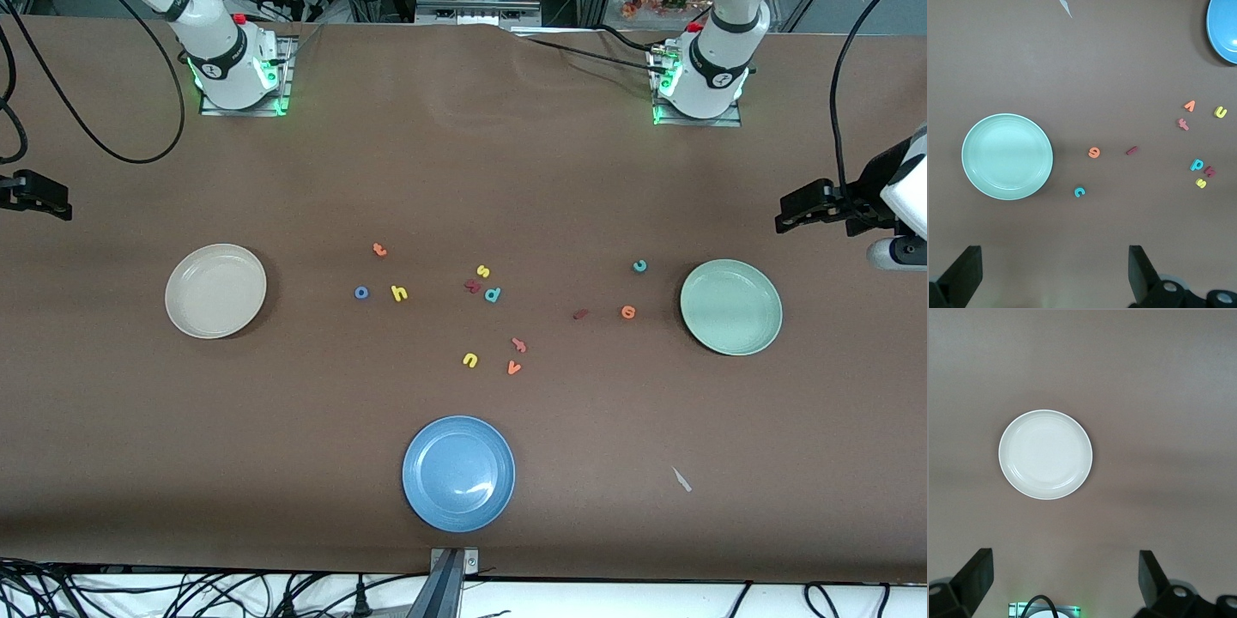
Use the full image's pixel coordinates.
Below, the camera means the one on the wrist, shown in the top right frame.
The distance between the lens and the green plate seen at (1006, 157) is fifty-seven centimetres.
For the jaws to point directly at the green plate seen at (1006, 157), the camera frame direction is up.
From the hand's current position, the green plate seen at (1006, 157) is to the left.
